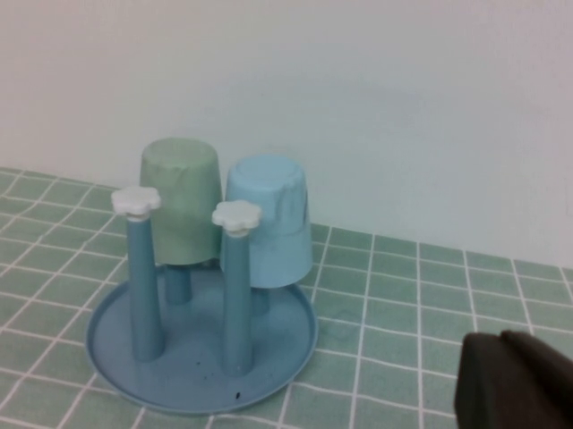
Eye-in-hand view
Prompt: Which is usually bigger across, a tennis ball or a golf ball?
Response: A tennis ball is usually bigger across than a golf ball.

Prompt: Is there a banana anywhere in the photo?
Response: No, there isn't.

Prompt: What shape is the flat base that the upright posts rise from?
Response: The base is round, like a disc.

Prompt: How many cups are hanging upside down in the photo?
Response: Two cups.

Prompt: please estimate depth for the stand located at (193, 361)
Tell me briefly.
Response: Roughly 13.7 in.

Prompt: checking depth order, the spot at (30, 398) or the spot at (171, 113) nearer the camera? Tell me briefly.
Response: The spot at (30, 398) sits closer.

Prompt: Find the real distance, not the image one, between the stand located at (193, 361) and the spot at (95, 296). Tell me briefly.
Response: 3.9 in or so.

